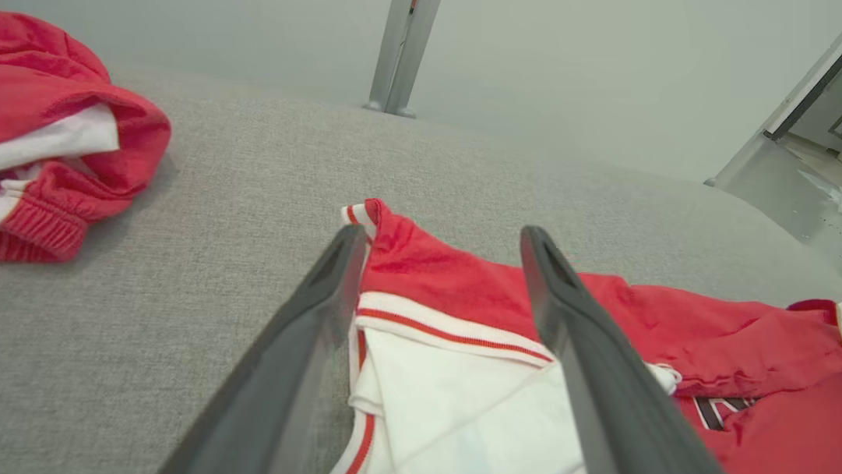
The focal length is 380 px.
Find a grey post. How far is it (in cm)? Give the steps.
Position in the image: (409, 26)
Edge pixels: (386, 22), (430, 33)
Size in the image = √((430 − 386)² + (33 − 22)²) = 45 px
Actual size ≈ 7.5 cm
Depth = focal length × actual size ÷ size in the image = 380 × 7.5 ÷ 45 = 63.3 cm
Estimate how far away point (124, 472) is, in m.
0.123
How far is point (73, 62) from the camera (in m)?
0.236
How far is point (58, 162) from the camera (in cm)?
15.5
